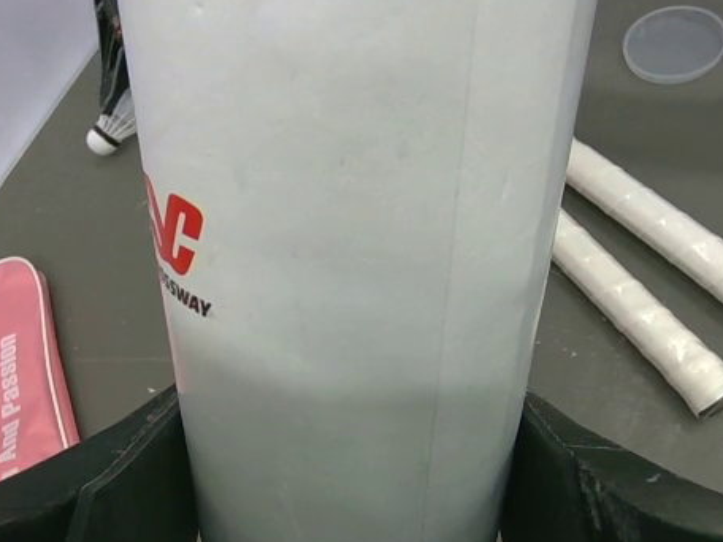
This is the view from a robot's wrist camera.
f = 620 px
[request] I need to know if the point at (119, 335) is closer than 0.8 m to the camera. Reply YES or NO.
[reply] YES.
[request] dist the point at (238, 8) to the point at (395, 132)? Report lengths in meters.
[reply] roughly 0.020 m
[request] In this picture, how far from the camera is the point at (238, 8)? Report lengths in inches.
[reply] It's roughly 2.5 in from the lens.
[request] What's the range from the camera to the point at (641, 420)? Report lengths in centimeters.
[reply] The camera is 34.1 cm from the point at (641, 420).
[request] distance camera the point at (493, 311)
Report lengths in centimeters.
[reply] It's about 8.2 cm away.
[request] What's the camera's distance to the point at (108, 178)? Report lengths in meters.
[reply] Roughly 0.573 m.
